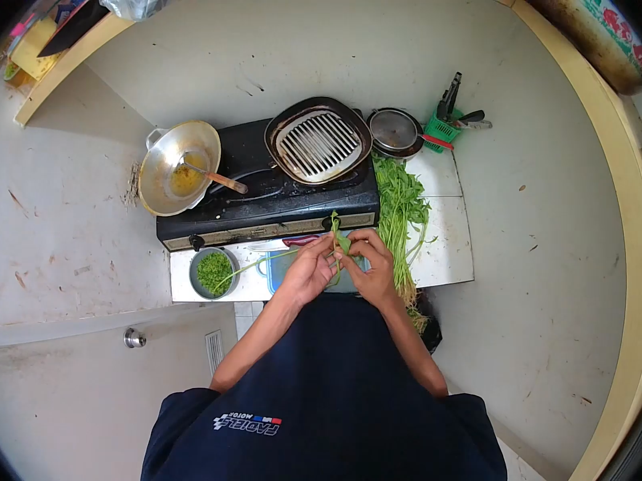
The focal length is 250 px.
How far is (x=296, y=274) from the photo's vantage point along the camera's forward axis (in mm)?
414

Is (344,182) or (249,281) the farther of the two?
(249,281)

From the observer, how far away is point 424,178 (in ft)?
2.660

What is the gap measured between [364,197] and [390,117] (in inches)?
13.71

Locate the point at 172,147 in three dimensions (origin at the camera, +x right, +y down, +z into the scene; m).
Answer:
(-0.480, -0.306, 0.652)

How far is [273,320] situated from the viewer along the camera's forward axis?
1.322ft

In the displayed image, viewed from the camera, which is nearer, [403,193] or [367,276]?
[367,276]

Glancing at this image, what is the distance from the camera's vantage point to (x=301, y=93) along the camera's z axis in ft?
2.207

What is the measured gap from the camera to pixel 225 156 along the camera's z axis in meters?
0.709

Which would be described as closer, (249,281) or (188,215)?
(188,215)

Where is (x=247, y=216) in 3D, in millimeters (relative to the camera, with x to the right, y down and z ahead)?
(-209, -69, 683)

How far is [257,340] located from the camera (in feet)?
1.288

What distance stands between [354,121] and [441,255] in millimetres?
513

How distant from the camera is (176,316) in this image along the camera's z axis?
90.5 cm

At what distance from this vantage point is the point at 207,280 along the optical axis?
0.746 meters

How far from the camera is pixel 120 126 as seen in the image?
1.677 feet

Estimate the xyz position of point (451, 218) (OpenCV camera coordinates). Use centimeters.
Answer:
(46.2, -8.1, 78.6)

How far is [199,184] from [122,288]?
1.281 ft

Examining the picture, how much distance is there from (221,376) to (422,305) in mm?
1037

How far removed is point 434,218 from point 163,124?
1027 millimetres

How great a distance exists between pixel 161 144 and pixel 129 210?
0.232m
